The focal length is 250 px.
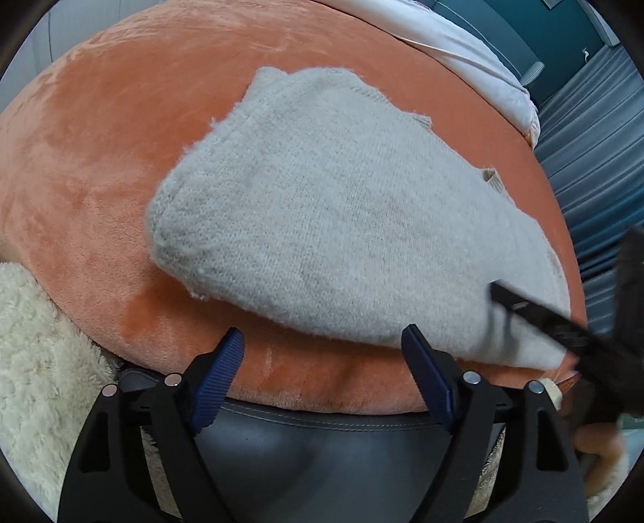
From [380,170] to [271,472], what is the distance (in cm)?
21.3

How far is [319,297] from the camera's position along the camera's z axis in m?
0.110

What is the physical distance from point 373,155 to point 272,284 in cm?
11.9

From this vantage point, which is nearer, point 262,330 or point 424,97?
point 262,330

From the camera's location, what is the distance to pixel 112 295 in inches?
3.66

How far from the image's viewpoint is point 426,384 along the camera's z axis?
3.16 inches

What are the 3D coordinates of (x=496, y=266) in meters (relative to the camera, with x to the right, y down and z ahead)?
(0.163, 0.004, 0.188)

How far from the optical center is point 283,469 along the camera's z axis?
0.115 meters

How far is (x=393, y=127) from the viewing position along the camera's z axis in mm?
194

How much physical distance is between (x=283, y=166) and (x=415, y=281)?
3.86 inches

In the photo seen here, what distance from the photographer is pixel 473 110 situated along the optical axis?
52.2 centimetres

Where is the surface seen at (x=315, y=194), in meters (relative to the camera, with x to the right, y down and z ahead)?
(-0.003, -0.036, 0.126)

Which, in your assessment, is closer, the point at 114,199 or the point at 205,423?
the point at 205,423

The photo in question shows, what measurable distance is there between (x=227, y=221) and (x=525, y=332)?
0.921 ft

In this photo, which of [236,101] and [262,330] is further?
[236,101]

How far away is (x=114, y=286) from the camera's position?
0.095 metres

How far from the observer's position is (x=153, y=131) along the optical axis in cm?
12.7

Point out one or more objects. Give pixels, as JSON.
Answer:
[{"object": "orange cushion", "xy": [81, 161]}]
